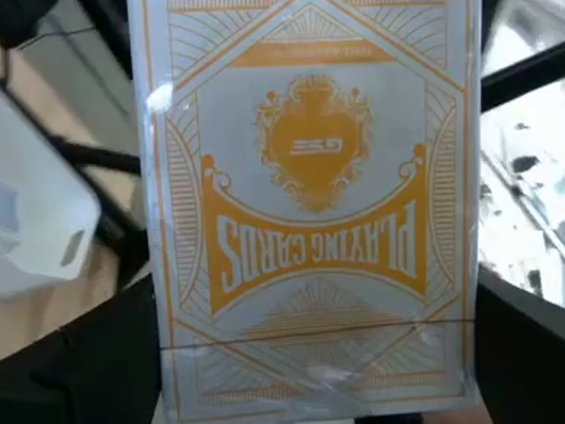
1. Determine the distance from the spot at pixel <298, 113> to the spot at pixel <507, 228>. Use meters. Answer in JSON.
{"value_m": 4.637}
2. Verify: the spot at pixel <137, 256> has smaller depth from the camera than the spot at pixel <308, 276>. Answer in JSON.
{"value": false}
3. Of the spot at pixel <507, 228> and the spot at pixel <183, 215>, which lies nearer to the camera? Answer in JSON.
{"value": "spot at pixel <183, 215>"}
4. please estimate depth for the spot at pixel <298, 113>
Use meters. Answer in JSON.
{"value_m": 0.087}
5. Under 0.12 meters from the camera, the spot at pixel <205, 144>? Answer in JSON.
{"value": true}
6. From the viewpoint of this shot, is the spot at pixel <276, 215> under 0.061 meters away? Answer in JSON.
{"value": false}
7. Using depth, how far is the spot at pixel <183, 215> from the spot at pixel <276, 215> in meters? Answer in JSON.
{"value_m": 0.017}
